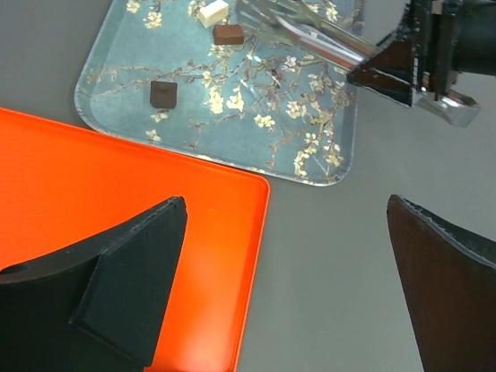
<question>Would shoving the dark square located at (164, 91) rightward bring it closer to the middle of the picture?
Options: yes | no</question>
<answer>yes</answer>
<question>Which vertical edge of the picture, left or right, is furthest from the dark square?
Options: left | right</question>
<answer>right</answer>
